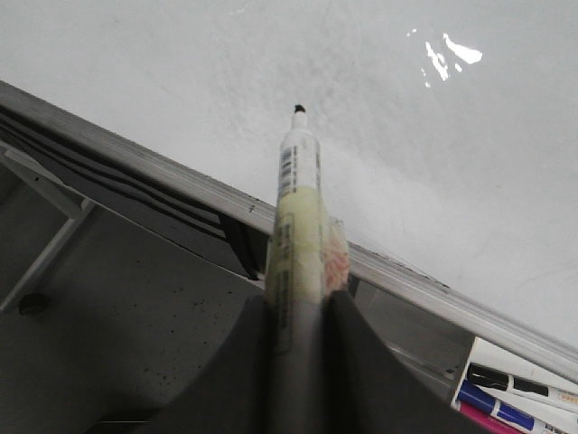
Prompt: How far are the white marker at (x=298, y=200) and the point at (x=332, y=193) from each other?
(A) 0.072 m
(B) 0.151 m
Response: (B)

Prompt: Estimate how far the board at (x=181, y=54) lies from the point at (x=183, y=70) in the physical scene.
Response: 0.009 m

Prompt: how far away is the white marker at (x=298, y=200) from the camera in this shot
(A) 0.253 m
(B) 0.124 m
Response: (B)

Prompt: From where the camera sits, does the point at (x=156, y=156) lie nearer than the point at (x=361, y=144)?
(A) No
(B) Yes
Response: (A)

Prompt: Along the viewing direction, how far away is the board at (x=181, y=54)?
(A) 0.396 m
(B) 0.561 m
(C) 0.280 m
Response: (C)

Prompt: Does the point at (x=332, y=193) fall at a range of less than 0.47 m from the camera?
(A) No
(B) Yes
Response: (B)

